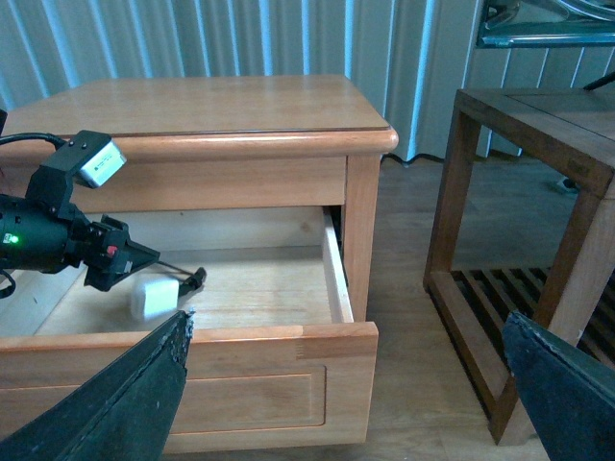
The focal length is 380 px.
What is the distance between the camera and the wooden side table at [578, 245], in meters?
0.413

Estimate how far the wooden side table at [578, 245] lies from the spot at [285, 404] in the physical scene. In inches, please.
13.9

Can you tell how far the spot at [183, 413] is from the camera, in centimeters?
31.9

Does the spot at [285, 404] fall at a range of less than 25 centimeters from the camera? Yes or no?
No.

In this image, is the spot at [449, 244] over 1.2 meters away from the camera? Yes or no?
No.

